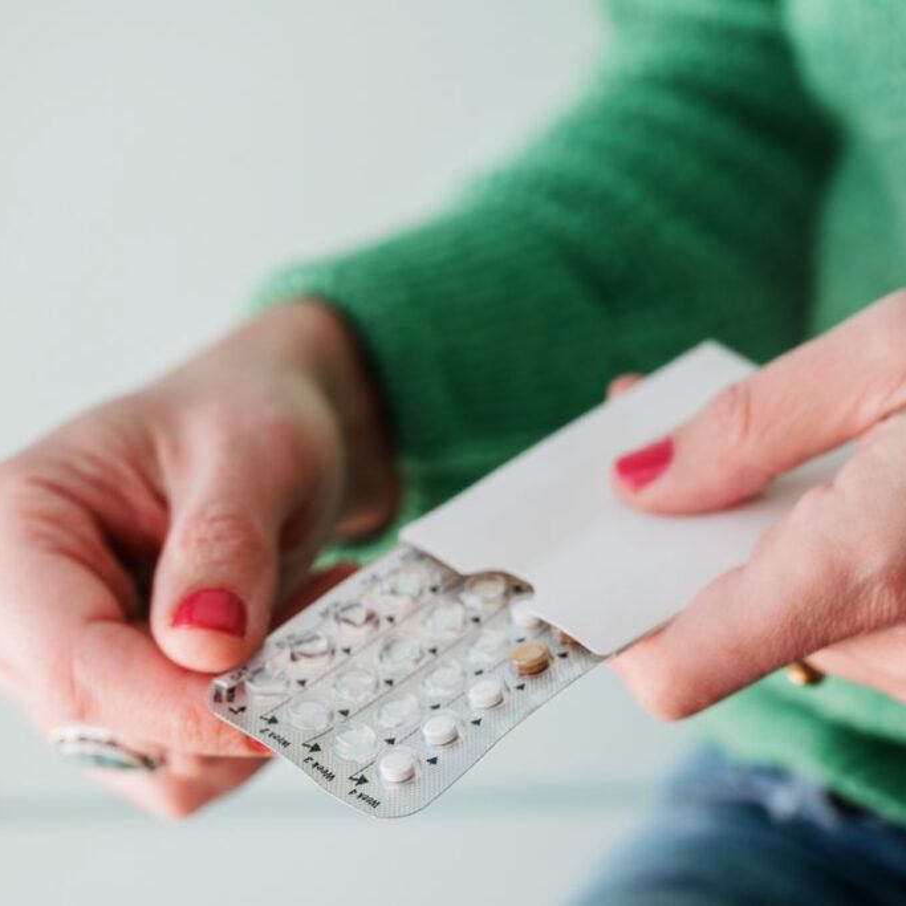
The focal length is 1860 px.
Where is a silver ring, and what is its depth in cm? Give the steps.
Location: (100, 750)
Opposite edges: (51, 735), (162, 767)
Size in the image = √((162 - 51)² + (767 - 735)²) = 116 px
True size ≈ 2.2 cm
Distance from the camera = focal length × true size / size in the image = 1860 × 2.2 / 116 = 35.3 cm
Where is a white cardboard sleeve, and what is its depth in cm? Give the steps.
Location: (597, 529)
Opposite edges: (458, 571), (845, 453)
Size in the image = √((845 - 458)² + (571 - 453)²) = 405 px
True size ≈ 7.9 cm
Distance from the camera = focal length × true size / size in the image = 1860 × 7.9 / 405 = 36.3 cm
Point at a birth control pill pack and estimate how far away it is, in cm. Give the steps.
Location: (496, 604)
Opposite edges: (273, 750), (844, 451)
Size in the image = √((844 - 273)² + (750 - 451)²) = 645 px
True size ≈ 11.9 cm
Distance from the camera = focal length × true size / size in the image = 1860 × 11.9 / 645 = 34.3 cm
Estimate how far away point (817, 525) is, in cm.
32.2
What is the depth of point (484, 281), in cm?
46.2
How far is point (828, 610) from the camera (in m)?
0.322
